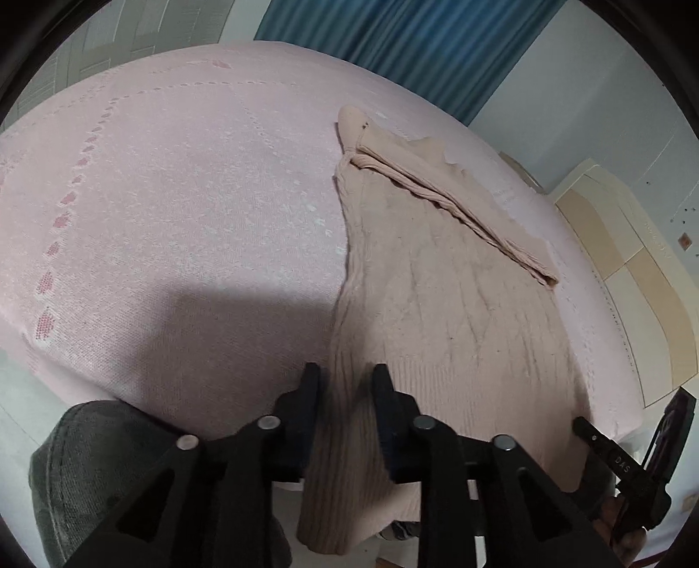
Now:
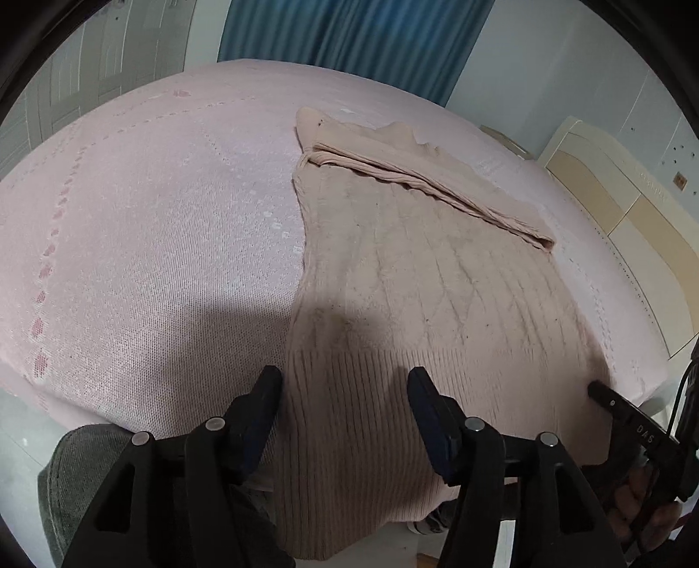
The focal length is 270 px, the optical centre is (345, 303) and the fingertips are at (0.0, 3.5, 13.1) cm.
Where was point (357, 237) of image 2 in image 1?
[396, 249]
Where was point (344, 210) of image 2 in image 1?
[385, 219]
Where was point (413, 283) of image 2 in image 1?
[441, 301]
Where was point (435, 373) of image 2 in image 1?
[454, 389]
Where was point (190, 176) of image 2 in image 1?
[231, 151]
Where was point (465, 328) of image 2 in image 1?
[480, 351]
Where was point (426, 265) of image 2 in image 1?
[452, 286]
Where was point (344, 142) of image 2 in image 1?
[384, 149]
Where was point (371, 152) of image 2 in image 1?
[409, 164]
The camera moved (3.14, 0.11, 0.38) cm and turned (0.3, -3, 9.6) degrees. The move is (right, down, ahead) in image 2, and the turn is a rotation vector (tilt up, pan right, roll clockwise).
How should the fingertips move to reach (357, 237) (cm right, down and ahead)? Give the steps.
Match in image 1: (396, 249)
Lens distortion: small
With the camera's turn undone = (396, 249) rotated by (-0.3, 3, -9.6) degrees = (401, 241)
Disparity in x = 401 − 357 = 44 px
Pixels from centre = 401 − 345 = 56 px
Depth = (focal length × move right − pixels from centre × move ahead) ÷ disparity = (270 × 3.14 − 56 × 0.38) ÷ 44 = (847.8 − 21.28) ÷ 44 = 826.52 ÷ 44 = 18.8 cm
Right of the camera = (x − centre x) × depth ÷ focal length = (357 − 345) × 18.8 ÷ 270 = 0.8 cm
Down from the camera = (y − centre y) × depth ÷ focal length = (237 − 303) × 18.8 ÷ 270 = -4.6 cm
From the fingertips = (right, down, depth) − fingertips = (0.8, -4.6, 18.8) − (0.0, 3.5, 13.1) = (0.8, -8.1, 5.7) cm
Between the fingers? no
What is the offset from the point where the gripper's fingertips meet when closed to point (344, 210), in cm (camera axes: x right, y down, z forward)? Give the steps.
Match in image 1: (385, 219)
Lens distortion: small
With the camera's turn undone = (385, 219) rotated by (-0.3, 3, -9.6) degrees = (385, 213)
Disparity in x = 385 − 344 = 41 px
Pixels from centre = 385 − 345 = 40 px
Depth = (focal length × move right − pixels from centre × move ahead) ÷ disparity = (270 × 3.14 − 40 × 0.38) ÷ 41 = (847.8 − 15.2) ÷ 41 = 832.6 ÷ 41 = 20.3 cm
Right of the camera ≈ -0.1 cm
Down from the camera ≈ -7.3 cm
From the fingertips = (right, down, depth) − fingertips = (-0.1, -7.3, 20.3) − (0.0, 3.5, 13.1) = (-0.1, -10.8, 7.2) cm
Between the fingers? no
